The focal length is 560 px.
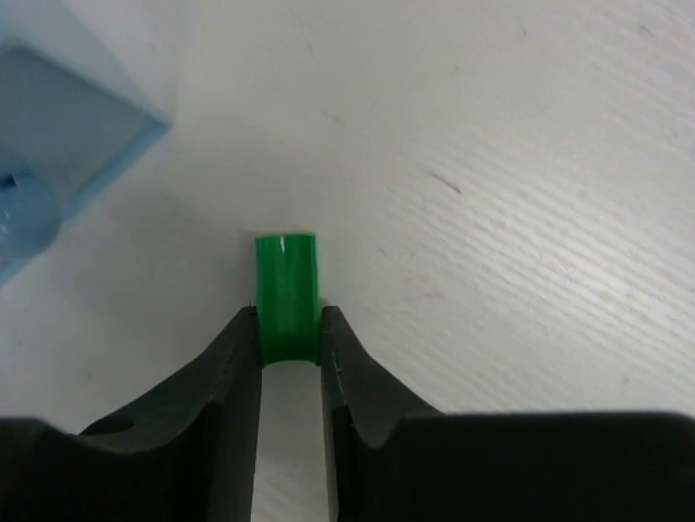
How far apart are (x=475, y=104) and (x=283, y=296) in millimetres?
72

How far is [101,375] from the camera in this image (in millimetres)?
155

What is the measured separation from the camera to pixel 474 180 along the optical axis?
0.490 feet

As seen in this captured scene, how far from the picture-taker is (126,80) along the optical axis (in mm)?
145

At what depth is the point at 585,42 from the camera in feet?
0.481

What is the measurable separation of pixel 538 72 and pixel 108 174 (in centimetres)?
11.7

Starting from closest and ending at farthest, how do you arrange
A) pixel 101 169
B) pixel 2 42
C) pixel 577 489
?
1. pixel 577 489
2. pixel 2 42
3. pixel 101 169

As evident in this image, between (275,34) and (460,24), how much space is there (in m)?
0.050

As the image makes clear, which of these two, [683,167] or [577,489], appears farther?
[683,167]

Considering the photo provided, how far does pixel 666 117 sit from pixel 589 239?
0.122 feet

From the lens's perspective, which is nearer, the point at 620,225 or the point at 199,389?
the point at 199,389

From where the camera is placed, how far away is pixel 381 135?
149 millimetres

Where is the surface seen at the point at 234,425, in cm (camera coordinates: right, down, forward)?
(-1.8, 2.6, 8.8)

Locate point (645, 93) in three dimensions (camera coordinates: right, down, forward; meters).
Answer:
(0.077, -0.044, 0.147)

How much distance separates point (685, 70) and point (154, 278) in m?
0.152

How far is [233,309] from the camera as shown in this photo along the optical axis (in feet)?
0.502

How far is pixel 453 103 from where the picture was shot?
148 millimetres

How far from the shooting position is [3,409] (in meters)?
0.156

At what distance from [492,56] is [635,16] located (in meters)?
0.038

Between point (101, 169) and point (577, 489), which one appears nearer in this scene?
point (577, 489)

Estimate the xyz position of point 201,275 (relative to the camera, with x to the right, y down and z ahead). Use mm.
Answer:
(-41, 4, 153)

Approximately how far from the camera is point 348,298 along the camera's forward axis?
0.152m

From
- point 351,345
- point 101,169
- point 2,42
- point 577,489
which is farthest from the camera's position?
point 101,169
